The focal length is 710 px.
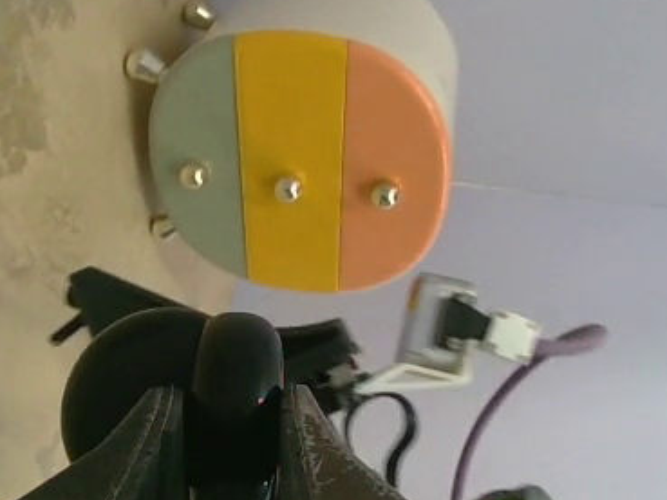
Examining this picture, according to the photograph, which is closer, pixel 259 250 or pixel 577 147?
pixel 259 250

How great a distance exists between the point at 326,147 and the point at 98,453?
441 mm

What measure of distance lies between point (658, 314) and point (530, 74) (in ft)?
1.19

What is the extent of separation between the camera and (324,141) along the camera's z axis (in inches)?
20.58

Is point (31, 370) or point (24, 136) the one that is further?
point (31, 370)

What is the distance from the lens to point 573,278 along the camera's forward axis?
93.1 cm

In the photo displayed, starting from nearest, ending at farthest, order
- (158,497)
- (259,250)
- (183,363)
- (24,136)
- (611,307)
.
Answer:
(158,497), (183,363), (24,136), (259,250), (611,307)

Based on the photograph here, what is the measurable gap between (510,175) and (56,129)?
2.123 ft

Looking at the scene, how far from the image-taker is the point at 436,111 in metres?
0.50

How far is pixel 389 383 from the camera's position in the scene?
293mm

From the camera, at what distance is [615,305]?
0.92 m

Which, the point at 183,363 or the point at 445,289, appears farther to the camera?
the point at 445,289

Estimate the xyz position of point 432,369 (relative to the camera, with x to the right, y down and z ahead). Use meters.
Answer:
(0.042, 0.051, 0.300)

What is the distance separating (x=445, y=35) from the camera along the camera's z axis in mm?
623

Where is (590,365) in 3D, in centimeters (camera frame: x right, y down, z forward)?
(31.5, 14.3, 89.0)

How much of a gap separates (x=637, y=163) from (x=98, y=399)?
848 mm

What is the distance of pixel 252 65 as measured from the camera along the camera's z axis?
0.50 metres

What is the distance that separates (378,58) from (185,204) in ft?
0.66

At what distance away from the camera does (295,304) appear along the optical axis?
92.5 centimetres

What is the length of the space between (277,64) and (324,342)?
27.4cm

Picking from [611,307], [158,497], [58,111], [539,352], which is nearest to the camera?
[158,497]

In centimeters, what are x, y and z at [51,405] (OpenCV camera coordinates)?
(-20.6, 11.3, 49.2)

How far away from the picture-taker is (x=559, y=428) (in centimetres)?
86.3
